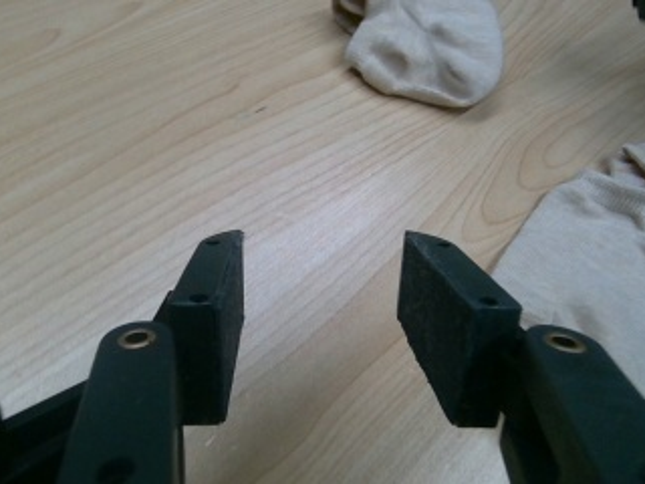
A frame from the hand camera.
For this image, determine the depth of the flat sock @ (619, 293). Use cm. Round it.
Close to 18 centimeters.
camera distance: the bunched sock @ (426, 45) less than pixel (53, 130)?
No
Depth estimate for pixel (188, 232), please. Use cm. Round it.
16 centimeters, roughly.
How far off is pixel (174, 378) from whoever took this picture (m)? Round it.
That's 0.06 meters.
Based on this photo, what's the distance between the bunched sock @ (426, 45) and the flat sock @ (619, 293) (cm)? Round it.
Best guess: 14 centimeters.
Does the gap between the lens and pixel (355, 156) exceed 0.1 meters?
Yes
